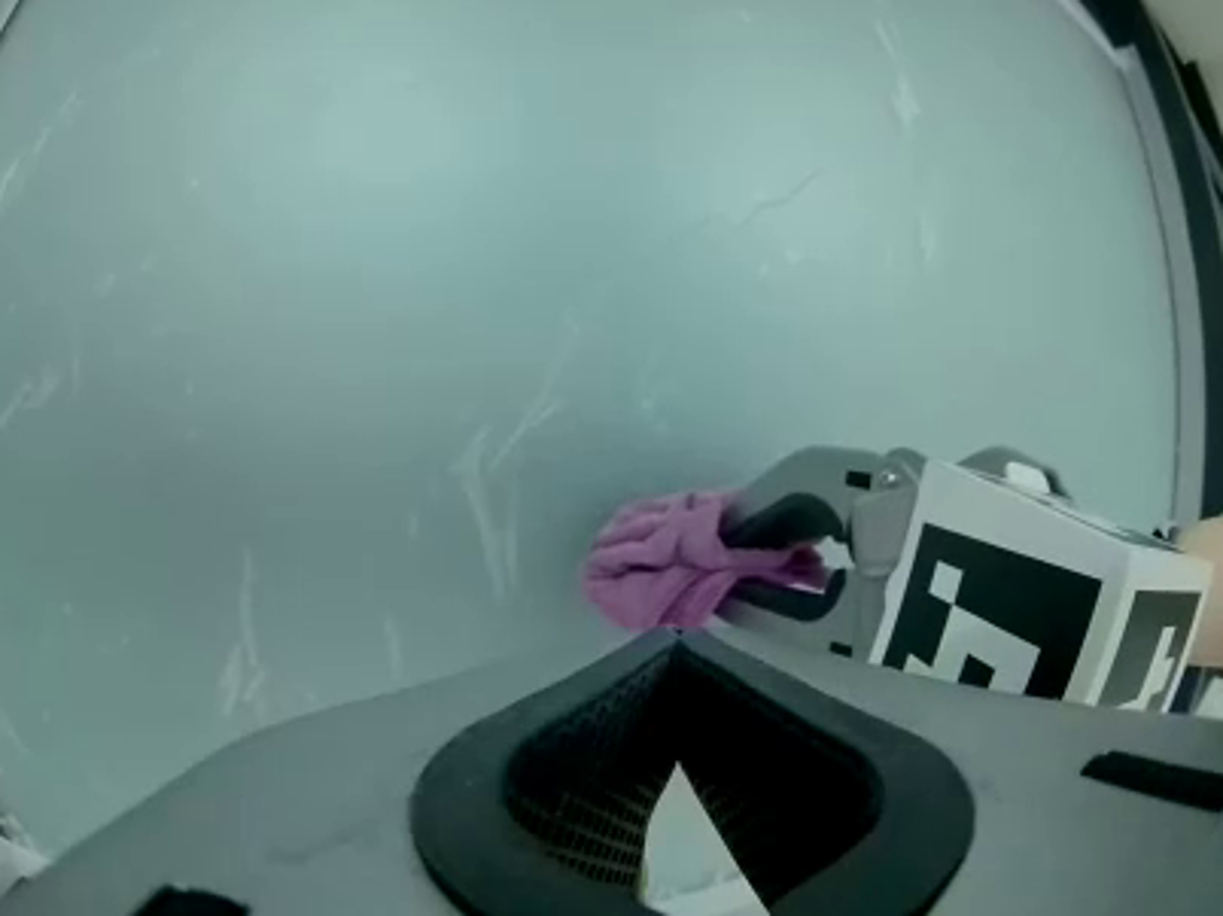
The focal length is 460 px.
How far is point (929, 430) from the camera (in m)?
0.33
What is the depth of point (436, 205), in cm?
21.8
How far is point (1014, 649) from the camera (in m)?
0.07
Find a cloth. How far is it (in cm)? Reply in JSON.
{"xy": [664, 567], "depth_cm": 21.2}
